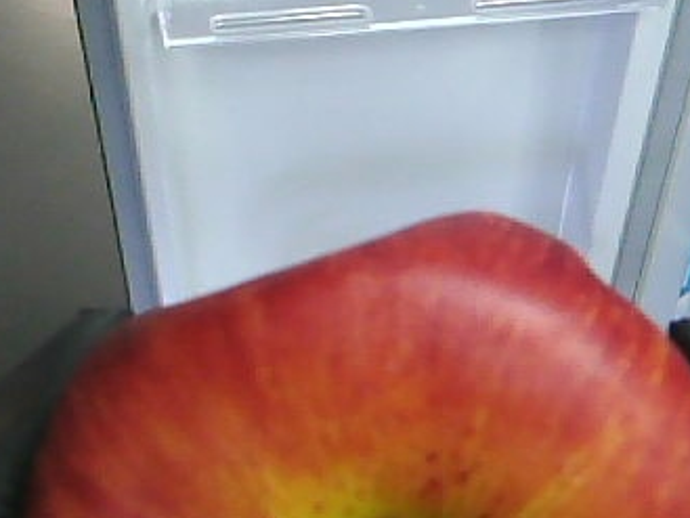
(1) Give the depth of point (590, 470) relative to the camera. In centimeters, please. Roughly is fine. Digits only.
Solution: 9
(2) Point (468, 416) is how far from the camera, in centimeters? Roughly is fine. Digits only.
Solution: 9
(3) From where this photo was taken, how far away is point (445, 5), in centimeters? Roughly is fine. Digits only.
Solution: 55
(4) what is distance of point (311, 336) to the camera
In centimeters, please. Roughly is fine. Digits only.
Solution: 9
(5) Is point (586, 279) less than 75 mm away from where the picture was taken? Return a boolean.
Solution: False
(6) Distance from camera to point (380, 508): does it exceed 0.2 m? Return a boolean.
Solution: False
